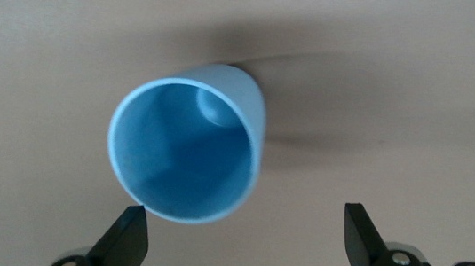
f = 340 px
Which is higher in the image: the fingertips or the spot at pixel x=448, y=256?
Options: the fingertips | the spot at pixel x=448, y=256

the fingertips

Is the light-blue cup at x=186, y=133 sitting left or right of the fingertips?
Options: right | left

left

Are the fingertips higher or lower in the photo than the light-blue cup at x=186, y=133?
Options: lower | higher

lower

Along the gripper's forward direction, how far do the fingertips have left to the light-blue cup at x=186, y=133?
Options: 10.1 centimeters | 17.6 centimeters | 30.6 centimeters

10.1 centimeters

